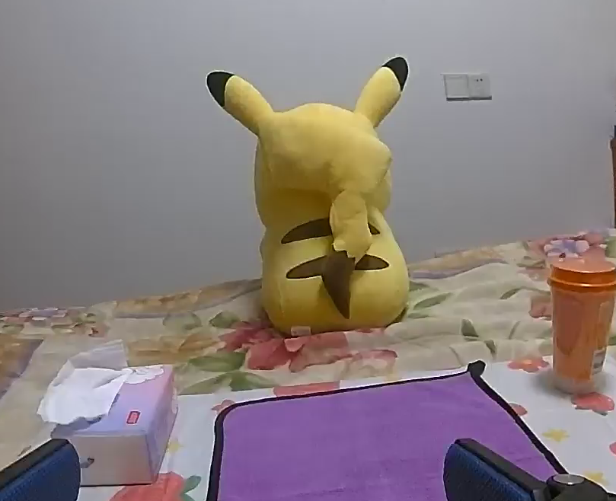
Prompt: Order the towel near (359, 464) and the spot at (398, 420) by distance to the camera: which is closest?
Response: The towel near (359, 464).

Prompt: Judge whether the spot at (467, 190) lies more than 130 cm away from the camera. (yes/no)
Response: Yes.

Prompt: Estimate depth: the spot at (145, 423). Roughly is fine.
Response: ~46 cm.

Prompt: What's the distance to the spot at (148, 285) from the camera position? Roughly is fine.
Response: ~187 cm.

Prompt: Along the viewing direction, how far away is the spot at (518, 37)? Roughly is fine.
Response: ~185 cm.

